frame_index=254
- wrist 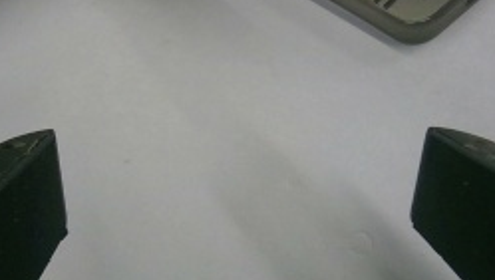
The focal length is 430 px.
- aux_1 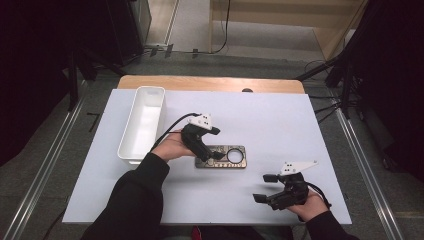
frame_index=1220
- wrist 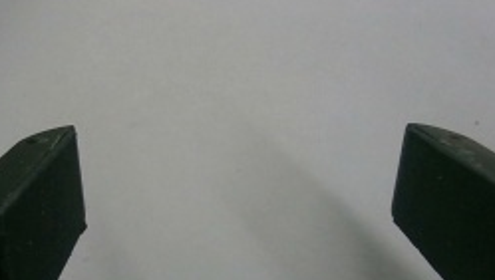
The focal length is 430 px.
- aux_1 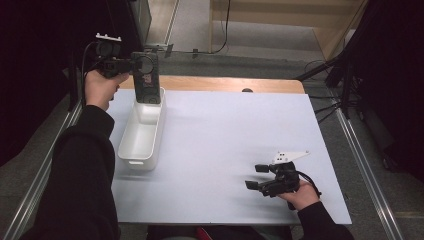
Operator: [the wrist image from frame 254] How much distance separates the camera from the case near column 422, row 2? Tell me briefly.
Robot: Approximately 15.5 centimetres.
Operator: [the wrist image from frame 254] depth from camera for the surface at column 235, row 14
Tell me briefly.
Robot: 19.5 centimetres, roughly.
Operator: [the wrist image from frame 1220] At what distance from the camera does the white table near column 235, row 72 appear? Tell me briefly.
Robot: Estimated at 18.8 centimetres.
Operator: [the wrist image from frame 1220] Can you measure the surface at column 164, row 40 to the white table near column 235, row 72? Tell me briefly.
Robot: Best guess: 4.9 centimetres.
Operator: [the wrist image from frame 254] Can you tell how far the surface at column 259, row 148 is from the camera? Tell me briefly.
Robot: Approximately 15.7 centimetres.
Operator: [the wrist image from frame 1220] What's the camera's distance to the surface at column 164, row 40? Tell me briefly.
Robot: 21.4 centimetres, roughly.
